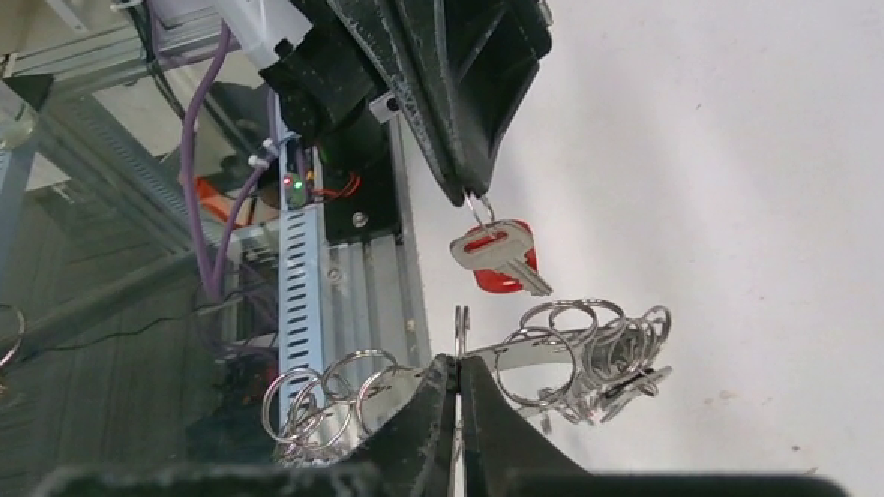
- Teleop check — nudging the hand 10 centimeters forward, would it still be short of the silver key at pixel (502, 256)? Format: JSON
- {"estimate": false}
